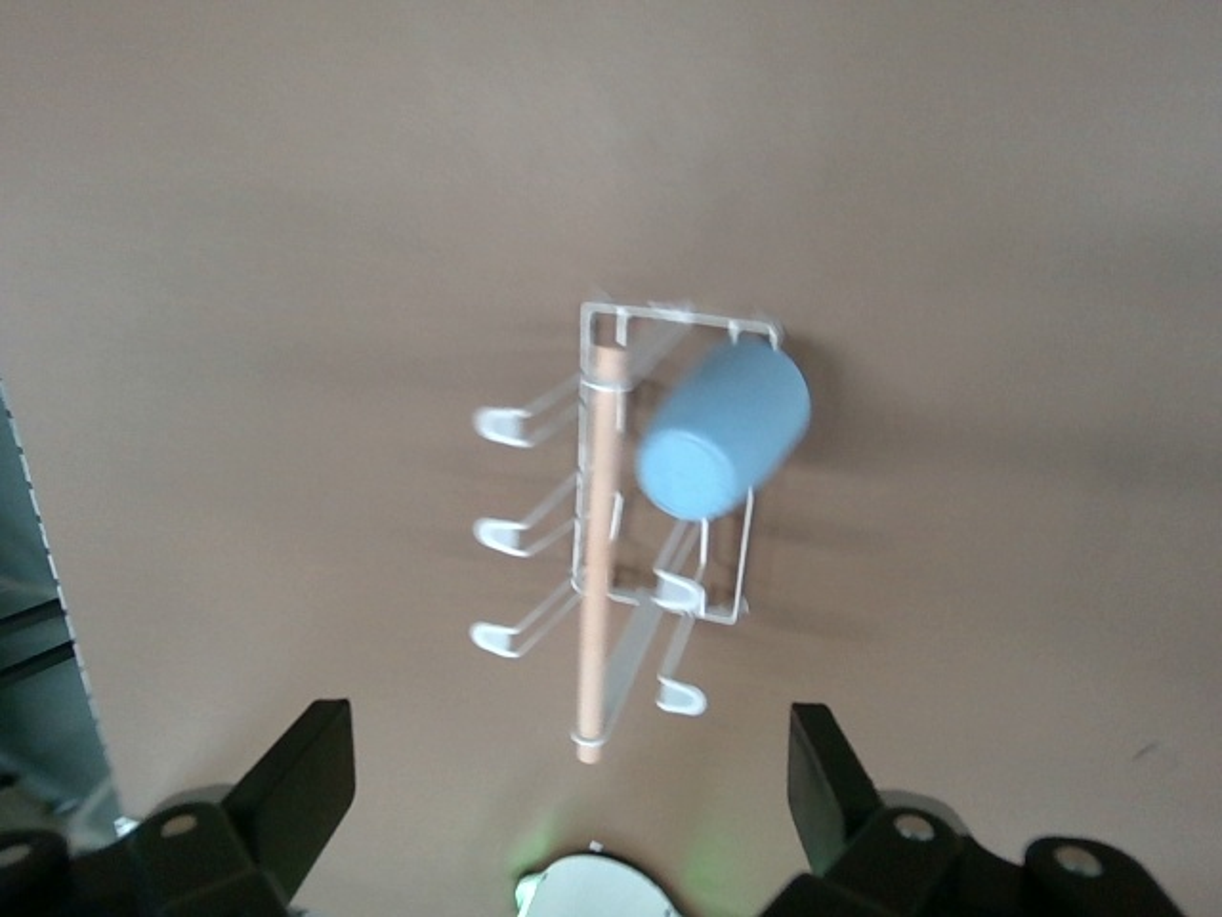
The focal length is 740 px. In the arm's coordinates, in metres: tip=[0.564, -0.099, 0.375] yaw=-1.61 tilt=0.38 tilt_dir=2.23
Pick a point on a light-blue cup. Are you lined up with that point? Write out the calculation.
Light-blue cup: at (718, 438)
Where the gripper would land: (725, 452)
Error right in the picture ≈ -0.003 m
Error up in the picture ≈ 0.006 m
Picture right, in the arm's axes = (cos(yaw), sin(yaw)) = (cos(-1.61), sin(-1.61)) = (-0.039, -0.999)
Picture up, in the arm's axes = (-sin(yaw), cos(yaw)) = (0.999, -0.039)
Move = error right × picture right + error up × picture up = -0.003 × (-0.039, -0.999) + 0.006 × (0.999, -0.039) = (0.006, 0.003) m
New position = tip + move = (0.564, -0.099) + (0.006, 0.003) = (0.570, -0.096) m
Length of the move = √(0.006² + 0.003²) = 0.007 m
Lined up (within 0.02 m)? 0.007 < 0.02, so yes
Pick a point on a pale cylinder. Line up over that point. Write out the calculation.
Pale cylinder: at (608, 358)
Where the gripper would land: (725, 452)
Error right in the picture ≈ -0.054 m
Error up in the picture ≈ 0.048 m
Picture right, in the arm's axes = (cos(yaw), sin(yaw)) = (cos(-1.61), sin(-1.61)) = (-0.039, -0.999)
Picture up, in the arm's axes = (-sin(yaw), cos(yaw)) = (0.999, -0.039)
Move = error right × picture right + error up × picture up = -0.054 × (-0.039, -0.999) + 0.048 × (0.999, -0.039) = (0.050, 0.052) m
New position = tip + move = (0.564, -0.099) + (0.050, 0.052) = (0.614, -0.047) m
Length of the move = √(0.050² + 0.052²) = 0.072 m
Lined up before moving (within 0.02 m)? 0.072 ≥ 0.02, so no
